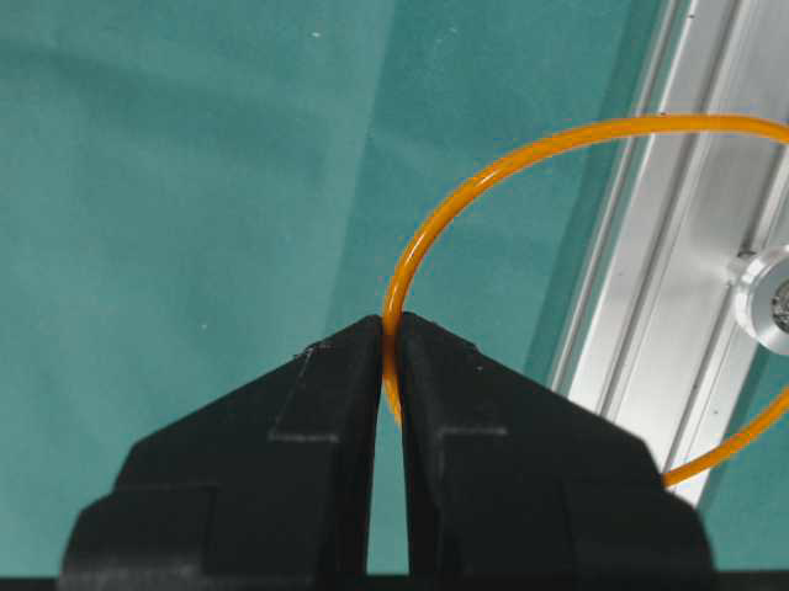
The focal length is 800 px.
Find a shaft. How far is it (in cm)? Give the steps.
Location: (767, 302)
Edges: (758, 254), (758, 342)
Apparent span = 342 - 254 = 88 px
True span ≈ 2.7 cm
Depth = focal length * true span / apparent span = 800 * 2.7 / 88 = 24.5 cm
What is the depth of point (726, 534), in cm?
34.3
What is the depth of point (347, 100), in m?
0.282
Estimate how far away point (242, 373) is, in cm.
31.4
